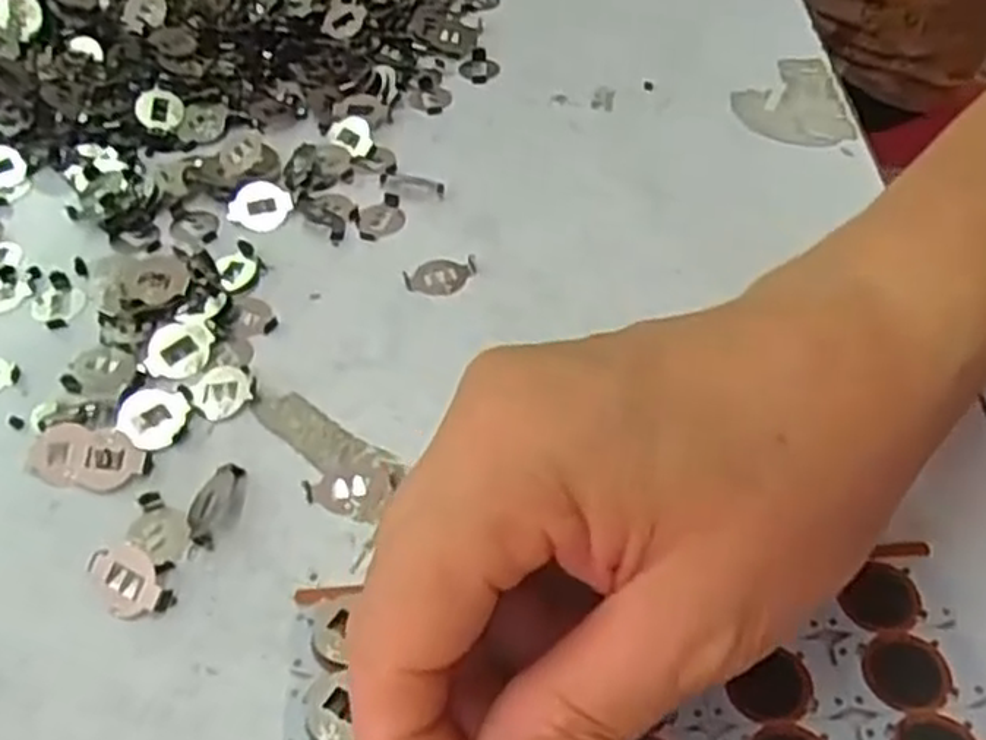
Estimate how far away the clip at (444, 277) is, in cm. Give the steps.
Edges: (403, 280), (477, 271)
Physical size ≈ 2.3 cm
Size in pixels = sqrt((477 - 403)^2 + (280 - 271)^2) = 75 px
Focal length ≈ 950 px
Distance from the camera = focal length * physical size / size in pixels = 950 * 2.3 / 75 = 29.1 cm
